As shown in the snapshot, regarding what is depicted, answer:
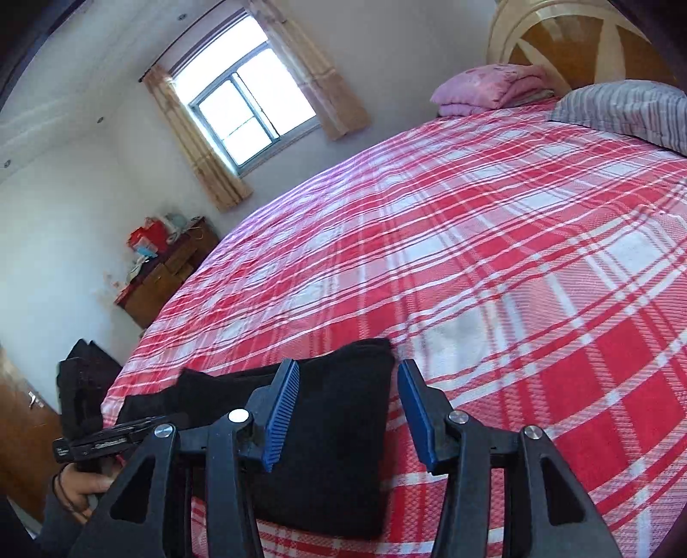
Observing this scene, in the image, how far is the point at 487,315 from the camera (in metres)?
0.162

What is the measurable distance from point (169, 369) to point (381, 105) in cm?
221.1

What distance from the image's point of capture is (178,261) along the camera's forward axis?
2.008m

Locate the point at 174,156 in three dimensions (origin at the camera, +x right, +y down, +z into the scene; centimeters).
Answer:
(-176.1, -144.2, 202.6)

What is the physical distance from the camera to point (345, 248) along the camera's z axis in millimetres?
411

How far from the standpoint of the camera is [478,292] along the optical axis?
0.601 ft

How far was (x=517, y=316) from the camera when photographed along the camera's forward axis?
0.476 ft

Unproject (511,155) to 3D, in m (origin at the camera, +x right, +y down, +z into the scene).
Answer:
(0.315, -0.266, 0.374)

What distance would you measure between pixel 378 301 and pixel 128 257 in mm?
2776

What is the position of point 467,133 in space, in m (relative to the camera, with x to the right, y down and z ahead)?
(0.360, -0.477, 0.607)

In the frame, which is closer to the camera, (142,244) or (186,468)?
(186,468)

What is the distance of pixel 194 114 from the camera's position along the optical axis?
1.787m

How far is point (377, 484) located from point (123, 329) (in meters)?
2.579

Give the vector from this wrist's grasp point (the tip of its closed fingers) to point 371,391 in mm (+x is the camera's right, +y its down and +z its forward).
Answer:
(16, 26, 36)

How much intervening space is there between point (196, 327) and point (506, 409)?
0.592 metres

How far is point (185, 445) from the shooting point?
6.4 cm

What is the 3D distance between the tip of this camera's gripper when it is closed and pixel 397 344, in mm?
81

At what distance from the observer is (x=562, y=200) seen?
0.693 feet

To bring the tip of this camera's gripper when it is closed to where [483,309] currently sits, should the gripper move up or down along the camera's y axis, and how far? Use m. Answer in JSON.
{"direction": "up", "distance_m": 0.027}

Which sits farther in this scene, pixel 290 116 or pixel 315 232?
pixel 290 116

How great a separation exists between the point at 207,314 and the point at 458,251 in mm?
521

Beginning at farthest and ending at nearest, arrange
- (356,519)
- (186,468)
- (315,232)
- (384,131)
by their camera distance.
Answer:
(384,131) > (315,232) > (356,519) > (186,468)

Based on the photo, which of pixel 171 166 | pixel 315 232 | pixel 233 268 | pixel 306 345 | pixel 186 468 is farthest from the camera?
pixel 171 166

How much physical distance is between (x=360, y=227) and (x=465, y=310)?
11.70 inches

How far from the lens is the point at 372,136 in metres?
1.884

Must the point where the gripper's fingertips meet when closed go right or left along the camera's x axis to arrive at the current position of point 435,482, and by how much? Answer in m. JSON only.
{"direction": "right", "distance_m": 0.046}

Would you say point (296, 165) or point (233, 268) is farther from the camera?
point (296, 165)
